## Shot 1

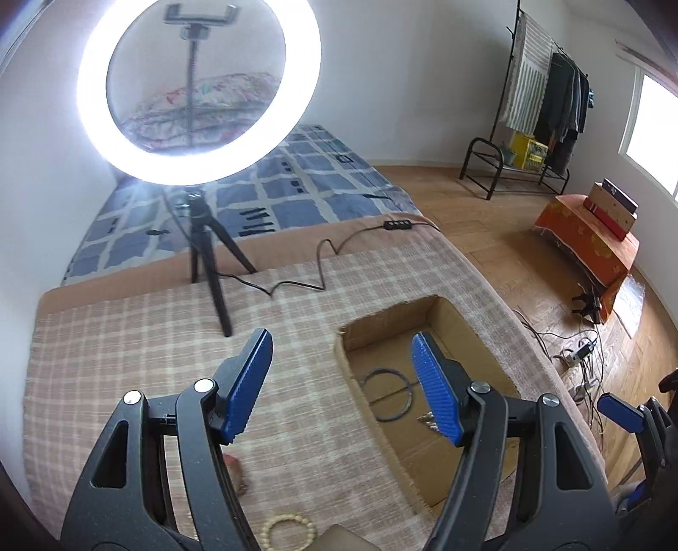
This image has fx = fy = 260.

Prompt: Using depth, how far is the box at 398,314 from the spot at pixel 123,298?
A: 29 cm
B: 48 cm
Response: B

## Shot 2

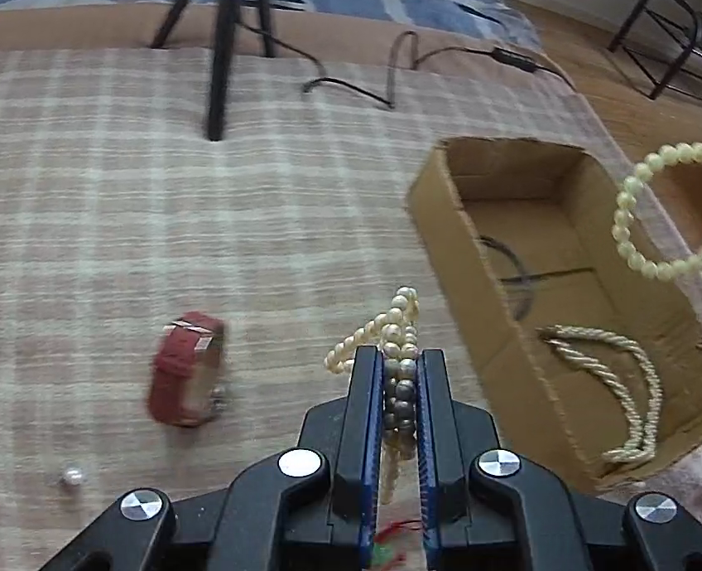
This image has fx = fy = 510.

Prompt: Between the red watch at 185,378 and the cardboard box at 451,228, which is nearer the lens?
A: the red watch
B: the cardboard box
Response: A

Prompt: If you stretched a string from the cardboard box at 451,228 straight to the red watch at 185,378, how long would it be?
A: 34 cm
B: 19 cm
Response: B

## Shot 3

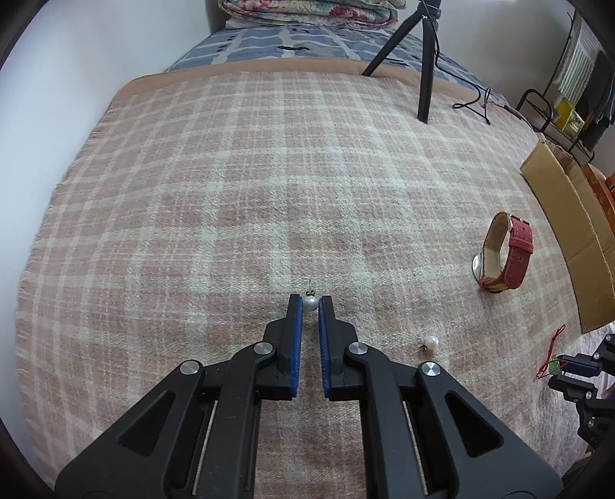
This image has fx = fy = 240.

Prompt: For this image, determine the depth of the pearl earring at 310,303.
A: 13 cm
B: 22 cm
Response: A

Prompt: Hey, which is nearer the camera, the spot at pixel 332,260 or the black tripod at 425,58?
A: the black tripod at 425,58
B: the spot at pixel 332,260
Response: B

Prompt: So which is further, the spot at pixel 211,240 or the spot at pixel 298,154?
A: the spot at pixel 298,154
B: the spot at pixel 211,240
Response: A

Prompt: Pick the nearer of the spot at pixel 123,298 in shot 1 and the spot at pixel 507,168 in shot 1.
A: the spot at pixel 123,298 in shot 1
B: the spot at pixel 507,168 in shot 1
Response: A

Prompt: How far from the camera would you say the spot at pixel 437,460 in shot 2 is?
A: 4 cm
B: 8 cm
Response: B

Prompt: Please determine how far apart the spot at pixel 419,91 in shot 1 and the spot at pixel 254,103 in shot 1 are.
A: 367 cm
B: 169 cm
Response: B

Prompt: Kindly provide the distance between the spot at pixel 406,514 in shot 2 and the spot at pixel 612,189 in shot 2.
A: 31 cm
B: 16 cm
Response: A

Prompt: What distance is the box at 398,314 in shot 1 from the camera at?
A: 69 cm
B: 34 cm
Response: B

